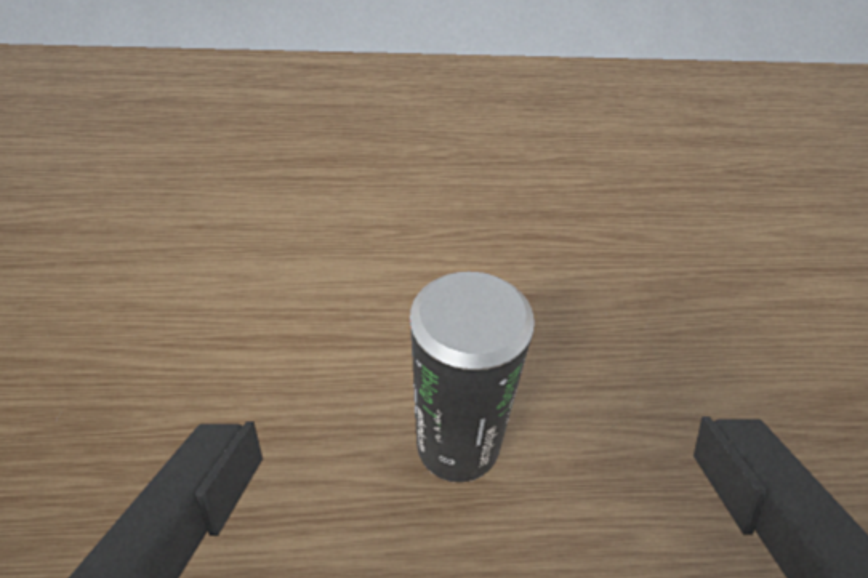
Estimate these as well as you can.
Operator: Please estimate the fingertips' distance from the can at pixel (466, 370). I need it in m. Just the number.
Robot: 0.073
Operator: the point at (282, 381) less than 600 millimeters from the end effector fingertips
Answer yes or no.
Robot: yes
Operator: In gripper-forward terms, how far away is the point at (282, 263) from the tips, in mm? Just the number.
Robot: 285
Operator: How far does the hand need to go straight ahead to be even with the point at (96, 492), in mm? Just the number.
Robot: 113
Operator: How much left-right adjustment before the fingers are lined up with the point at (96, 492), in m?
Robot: left by 0.217
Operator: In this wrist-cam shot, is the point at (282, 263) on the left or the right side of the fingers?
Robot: left
